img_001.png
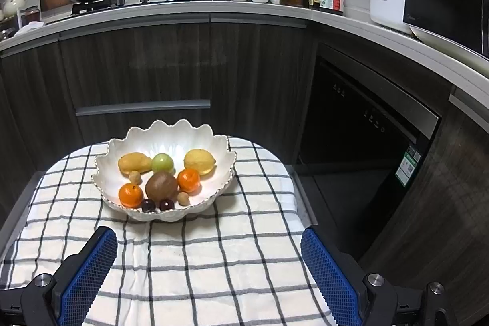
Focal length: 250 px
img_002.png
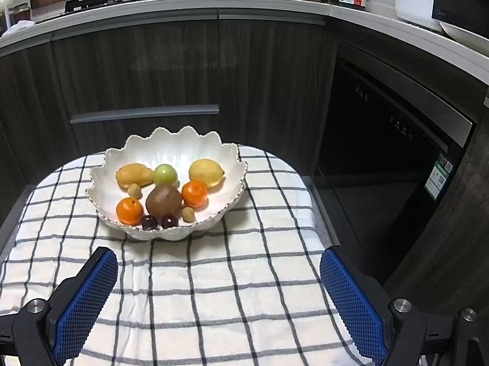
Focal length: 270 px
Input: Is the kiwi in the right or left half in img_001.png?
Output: left
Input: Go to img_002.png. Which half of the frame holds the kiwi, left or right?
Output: left
